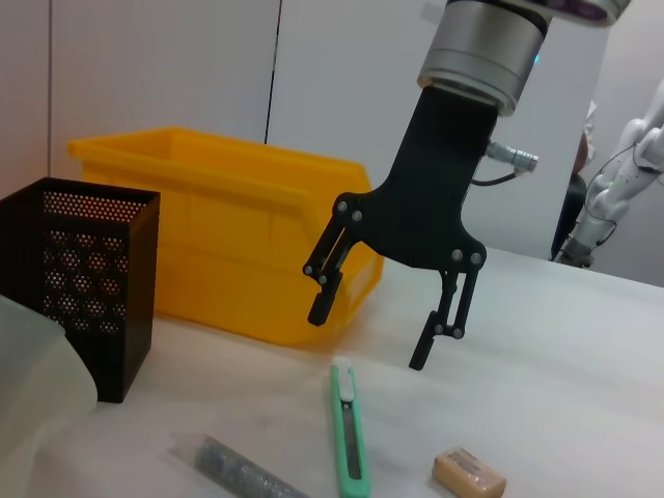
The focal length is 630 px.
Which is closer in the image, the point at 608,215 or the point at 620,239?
the point at 608,215

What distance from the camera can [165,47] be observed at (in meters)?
0.614

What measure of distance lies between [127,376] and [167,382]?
32 mm

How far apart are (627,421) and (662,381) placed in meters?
0.093

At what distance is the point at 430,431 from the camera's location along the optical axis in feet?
1.271

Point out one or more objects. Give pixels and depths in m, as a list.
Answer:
- knife (350,437): 0.356 m

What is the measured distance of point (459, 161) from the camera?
311mm

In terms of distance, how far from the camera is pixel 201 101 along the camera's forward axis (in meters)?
0.700

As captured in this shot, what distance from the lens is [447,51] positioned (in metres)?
0.298

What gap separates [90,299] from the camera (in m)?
0.346

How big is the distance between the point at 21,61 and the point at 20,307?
0.212 meters

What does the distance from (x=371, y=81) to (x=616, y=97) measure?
176.5 centimetres

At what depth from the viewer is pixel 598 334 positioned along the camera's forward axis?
57.4cm

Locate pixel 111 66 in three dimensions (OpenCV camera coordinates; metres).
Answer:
(-0.184, -0.159, 0.549)

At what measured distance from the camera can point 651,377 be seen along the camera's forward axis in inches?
19.92

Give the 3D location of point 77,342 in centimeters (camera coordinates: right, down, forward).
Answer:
(-13.8, 5.1, 35.4)

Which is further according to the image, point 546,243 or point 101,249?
point 546,243

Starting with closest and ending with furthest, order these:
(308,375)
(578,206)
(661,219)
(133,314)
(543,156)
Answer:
(133,314), (308,375), (543,156), (578,206), (661,219)
